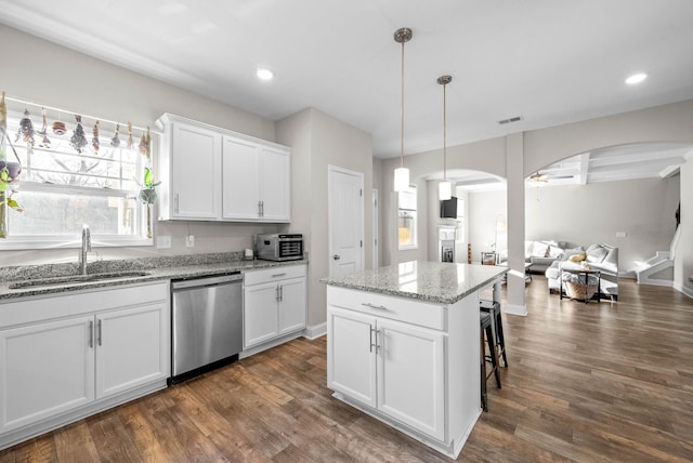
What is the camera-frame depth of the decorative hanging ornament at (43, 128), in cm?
226.2
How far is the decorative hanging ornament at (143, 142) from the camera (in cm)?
274.2
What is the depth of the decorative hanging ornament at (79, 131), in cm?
240.2
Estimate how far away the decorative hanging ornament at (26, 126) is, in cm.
218.0
